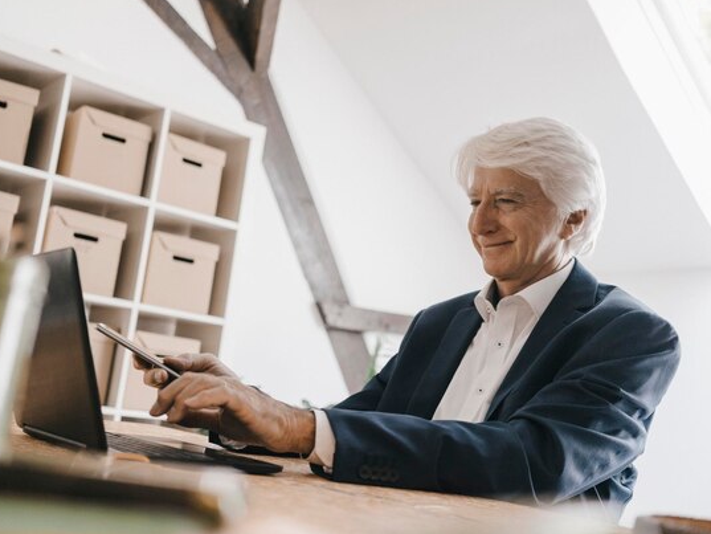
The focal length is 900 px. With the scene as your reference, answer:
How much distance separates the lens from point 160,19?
3.92 m

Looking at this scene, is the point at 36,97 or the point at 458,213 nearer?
the point at 36,97

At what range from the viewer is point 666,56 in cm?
396

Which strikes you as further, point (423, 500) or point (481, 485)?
point (481, 485)

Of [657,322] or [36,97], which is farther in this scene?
[36,97]

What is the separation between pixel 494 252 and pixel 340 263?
269cm

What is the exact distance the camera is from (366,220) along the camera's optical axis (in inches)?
181

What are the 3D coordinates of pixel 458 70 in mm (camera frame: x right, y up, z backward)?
(486, 922, -4248)

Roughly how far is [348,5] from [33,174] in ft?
6.11

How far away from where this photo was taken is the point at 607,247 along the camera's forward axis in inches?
177

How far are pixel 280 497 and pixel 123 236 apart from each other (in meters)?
2.70

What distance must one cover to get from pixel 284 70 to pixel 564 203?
2.82 meters

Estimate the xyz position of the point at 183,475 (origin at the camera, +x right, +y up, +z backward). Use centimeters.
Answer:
(-5, -6, -24)

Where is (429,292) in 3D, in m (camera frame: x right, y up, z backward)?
(0.40, -0.14, -4.85)

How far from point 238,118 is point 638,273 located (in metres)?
2.15

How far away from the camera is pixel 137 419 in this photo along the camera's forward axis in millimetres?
3425

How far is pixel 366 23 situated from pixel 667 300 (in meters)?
1.94

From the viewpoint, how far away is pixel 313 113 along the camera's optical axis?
14.6 ft

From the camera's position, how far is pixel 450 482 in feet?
3.64

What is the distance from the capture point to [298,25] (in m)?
4.45

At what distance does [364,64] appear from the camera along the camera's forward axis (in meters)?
4.54

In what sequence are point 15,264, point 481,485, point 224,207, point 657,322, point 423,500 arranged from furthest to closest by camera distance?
point 224,207, point 657,322, point 481,485, point 423,500, point 15,264

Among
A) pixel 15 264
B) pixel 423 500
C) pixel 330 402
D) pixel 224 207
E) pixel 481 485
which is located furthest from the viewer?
pixel 330 402
